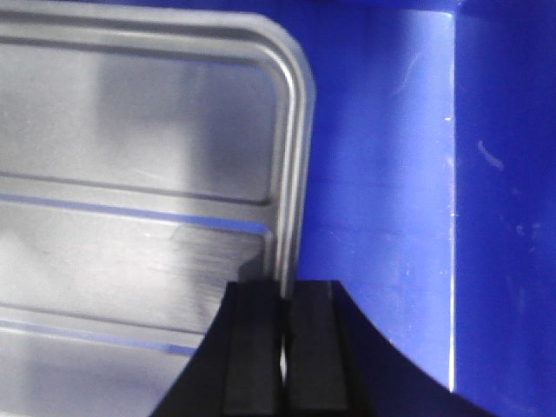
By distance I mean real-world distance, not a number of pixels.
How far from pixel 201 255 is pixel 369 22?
0.719ft

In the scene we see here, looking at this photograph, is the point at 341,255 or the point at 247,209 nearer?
the point at 247,209

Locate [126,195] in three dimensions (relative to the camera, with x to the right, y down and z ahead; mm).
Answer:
(-44, 0, 126)

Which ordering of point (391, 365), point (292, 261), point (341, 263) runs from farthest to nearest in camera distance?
point (341, 263), point (292, 261), point (391, 365)

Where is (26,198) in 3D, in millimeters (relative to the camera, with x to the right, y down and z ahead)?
(-74, 1, 129)

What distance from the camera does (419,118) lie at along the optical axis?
27.8 cm

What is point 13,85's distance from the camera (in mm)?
125

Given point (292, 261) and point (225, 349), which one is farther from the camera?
point (292, 261)

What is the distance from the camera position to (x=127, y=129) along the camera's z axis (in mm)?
122

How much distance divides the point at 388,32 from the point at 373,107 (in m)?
0.050

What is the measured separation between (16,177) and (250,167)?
0.070 m

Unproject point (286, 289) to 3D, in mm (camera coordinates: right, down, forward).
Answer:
(2, 25, 110)

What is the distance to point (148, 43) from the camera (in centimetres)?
11.6

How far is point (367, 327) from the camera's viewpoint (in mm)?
90

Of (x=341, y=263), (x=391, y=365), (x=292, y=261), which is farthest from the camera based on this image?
(x=341, y=263)

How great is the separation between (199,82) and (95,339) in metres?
0.084

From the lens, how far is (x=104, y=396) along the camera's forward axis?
0.138 meters

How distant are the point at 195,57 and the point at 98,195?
4.9 centimetres

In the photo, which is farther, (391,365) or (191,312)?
(191,312)

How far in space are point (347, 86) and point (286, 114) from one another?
176mm

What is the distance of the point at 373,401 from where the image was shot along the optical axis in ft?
0.223

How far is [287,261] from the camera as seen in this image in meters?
0.113

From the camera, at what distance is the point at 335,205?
267 millimetres
